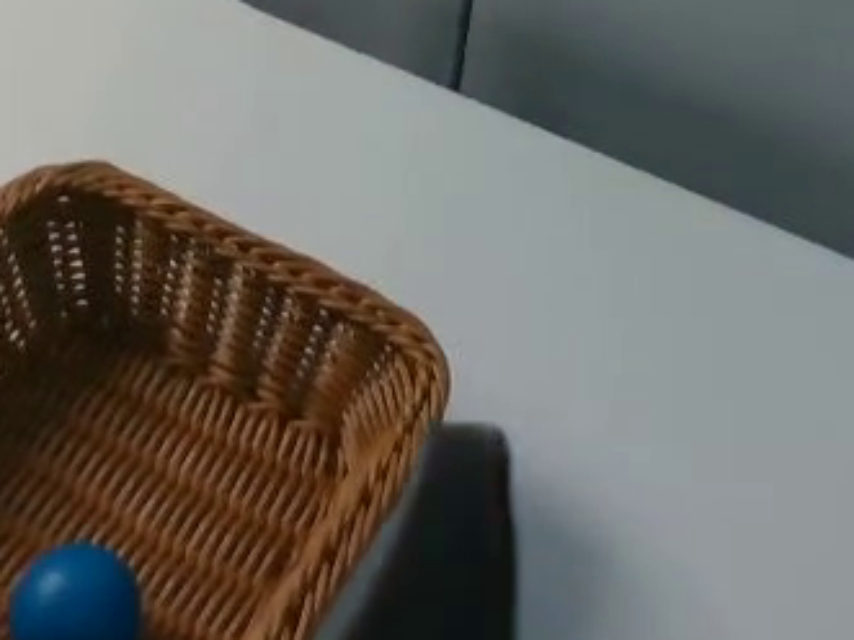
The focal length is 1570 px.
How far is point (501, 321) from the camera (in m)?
0.683
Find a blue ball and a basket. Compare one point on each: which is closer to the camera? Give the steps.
Blue ball: pixel (78, 592), depth ≈ 51.9 cm
Basket: pixel (107, 367), depth ≈ 63.2 cm
Depths: 51.9 < 63.2
Closer: blue ball
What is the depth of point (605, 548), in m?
0.606
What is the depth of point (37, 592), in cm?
52.2
